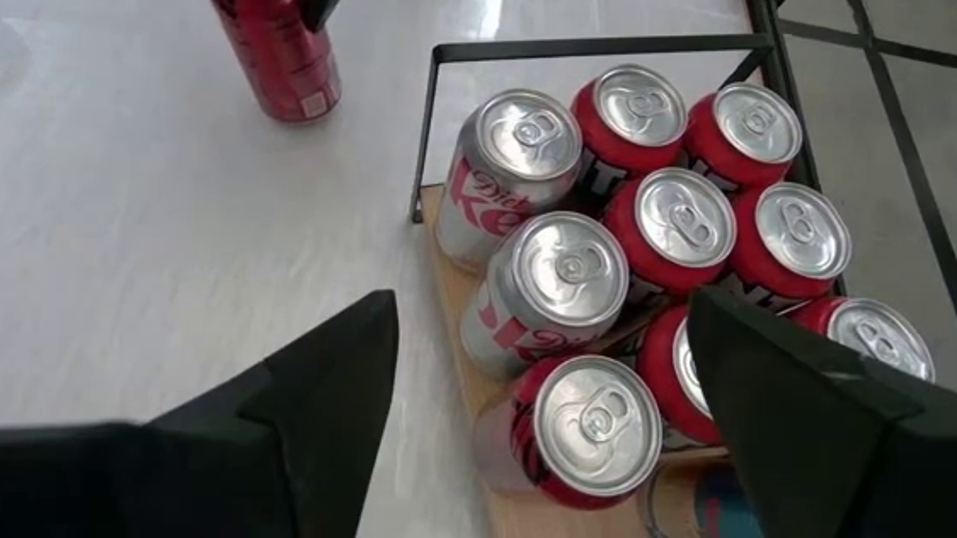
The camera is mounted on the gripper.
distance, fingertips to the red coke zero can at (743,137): 0.242m.
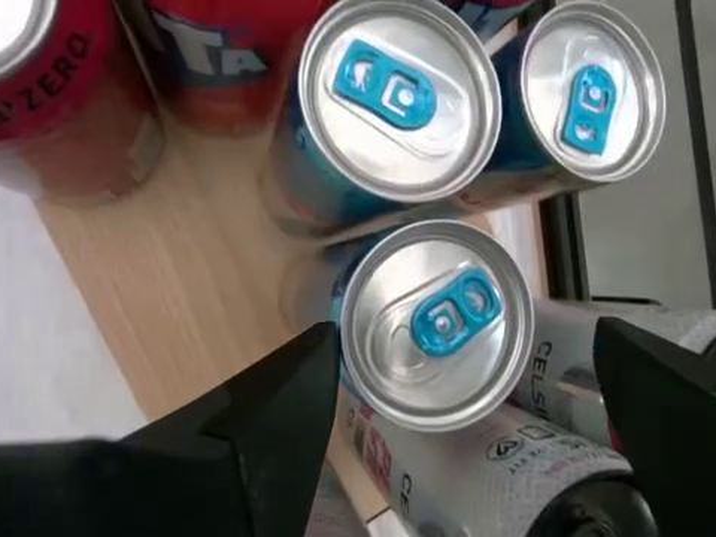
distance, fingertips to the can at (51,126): 0.112m.
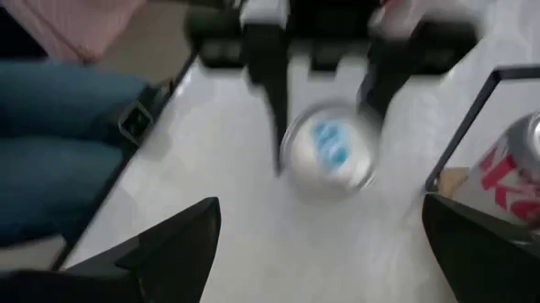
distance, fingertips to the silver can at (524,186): 0.152m.
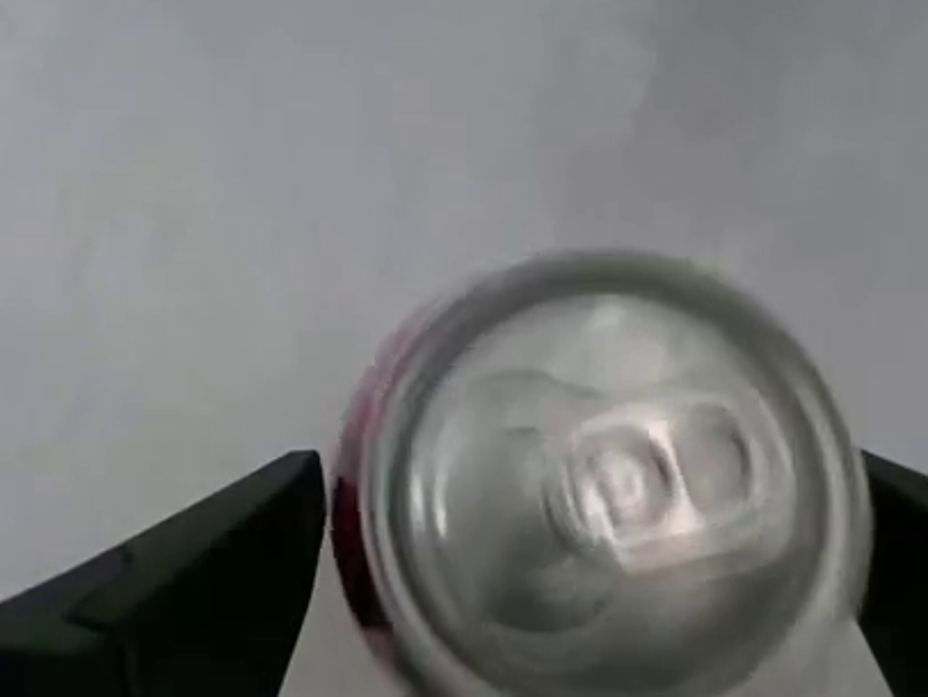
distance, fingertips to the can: 0.021m.
